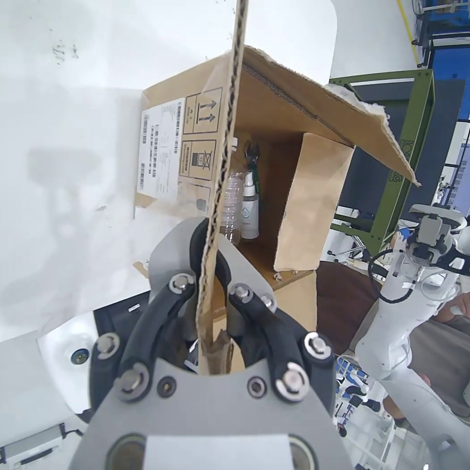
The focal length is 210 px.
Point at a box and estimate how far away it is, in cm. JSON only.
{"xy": [308, 160], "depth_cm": 30.9}
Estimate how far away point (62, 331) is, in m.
0.55
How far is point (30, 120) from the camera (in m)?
0.20
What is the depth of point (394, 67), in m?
2.61
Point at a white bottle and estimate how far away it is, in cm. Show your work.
Pixel: (250, 203)
Endpoints: (249, 171), (249, 239)
Size in pixels = 239 - 171 = 68 px
True size ~ 12.3 cm
Depth = focal length * true size / size in pixels = 210 * 12.3 / 68 = 38.0 cm
